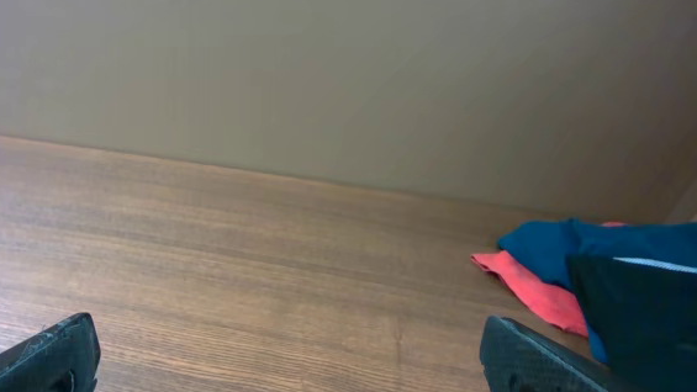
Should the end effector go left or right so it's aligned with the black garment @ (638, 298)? Right.
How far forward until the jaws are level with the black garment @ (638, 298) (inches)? 8.5 inches.
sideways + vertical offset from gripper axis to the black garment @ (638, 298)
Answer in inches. Right 12.1 inches / down 6.6 inches.
